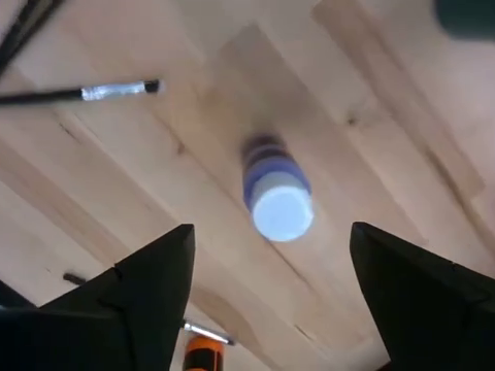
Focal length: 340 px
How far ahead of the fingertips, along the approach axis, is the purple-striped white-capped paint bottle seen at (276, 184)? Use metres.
0.038 m in the pointing direction.
